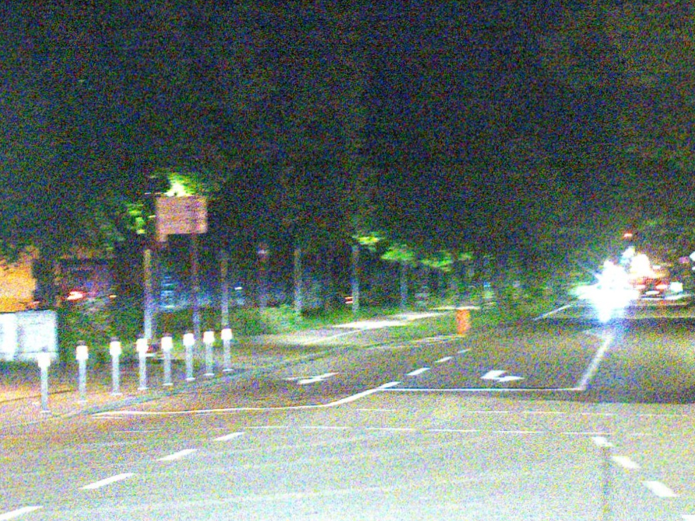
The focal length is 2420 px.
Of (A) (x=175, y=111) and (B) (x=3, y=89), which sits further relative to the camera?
(A) (x=175, y=111)

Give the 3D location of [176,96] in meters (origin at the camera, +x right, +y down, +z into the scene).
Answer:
(-3.98, -3.76, 56.05)

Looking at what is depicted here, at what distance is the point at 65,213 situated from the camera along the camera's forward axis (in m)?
55.2

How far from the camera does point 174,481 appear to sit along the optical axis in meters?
19.6

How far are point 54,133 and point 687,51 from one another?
57.3ft

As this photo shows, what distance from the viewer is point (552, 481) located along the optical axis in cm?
2006

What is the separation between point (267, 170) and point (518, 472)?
40575 millimetres

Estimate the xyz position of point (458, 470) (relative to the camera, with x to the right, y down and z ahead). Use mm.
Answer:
(978, 1826, 21140)

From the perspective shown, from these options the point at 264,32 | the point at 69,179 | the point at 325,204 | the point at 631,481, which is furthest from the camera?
the point at 325,204

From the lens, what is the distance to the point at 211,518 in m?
16.3

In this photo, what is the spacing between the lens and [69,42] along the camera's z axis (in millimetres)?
52082

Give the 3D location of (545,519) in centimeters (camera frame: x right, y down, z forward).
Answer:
(136, 176, 1660)

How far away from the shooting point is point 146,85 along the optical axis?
5630 cm

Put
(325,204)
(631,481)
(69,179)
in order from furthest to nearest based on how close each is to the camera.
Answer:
(325,204) > (69,179) > (631,481)

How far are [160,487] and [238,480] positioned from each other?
1017 mm

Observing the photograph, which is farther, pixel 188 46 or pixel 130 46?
pixel 130 46

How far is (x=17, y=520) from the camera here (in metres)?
16.2

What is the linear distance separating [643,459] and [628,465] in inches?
41.2

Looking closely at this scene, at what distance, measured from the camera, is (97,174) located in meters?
52.1

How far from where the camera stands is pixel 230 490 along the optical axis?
18.6 metres

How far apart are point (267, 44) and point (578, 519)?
140 ft

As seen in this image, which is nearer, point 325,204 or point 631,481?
point 631,481

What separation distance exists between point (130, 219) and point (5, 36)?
652 cm
